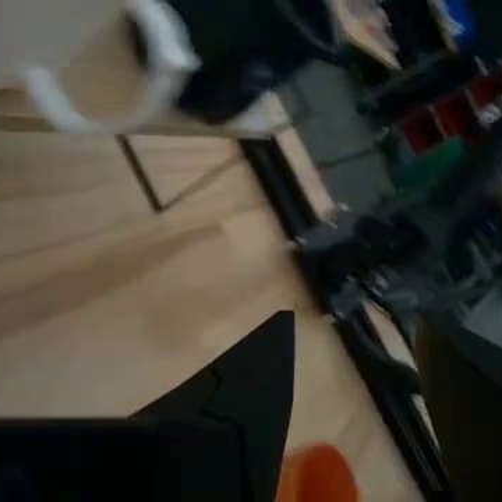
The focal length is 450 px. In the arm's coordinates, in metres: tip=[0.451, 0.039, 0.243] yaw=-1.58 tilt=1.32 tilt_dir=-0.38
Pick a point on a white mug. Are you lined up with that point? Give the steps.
White mug: at (35, 56)
Spot straight below the gripper: left of the picture
Error right in the picture: about -0.086 m (as if seen from straight overhead; perspective puts the point's pixel right of the landing spot)
Error up in the picture: about 0.094 m
Picture right, in the arm's axes = (cos(yaw), sin(yaw)) = (cos(-1.58), sin(-1.58)) = (-0.009, -1.000)
Picture up, in the arm's axes = (-sin(yaw), cos(yaw)) = (1.000, -0.009)
Move = error right * picture right + error up * picture up = -0.086 * (-0.009, -1.000) + 0.094 * (1.000, -0.009) = (0.095, 0.085) m
Goal = tip + move = (0.451, 0.039) + (0.095, 0.085) = (0.546, 0.124) m
Distance to move = sqrt(0.095^2 + 0.085^2) = 0.127 m
Lined up (within 0.02 m)? 0.127 >= 0.02, so no
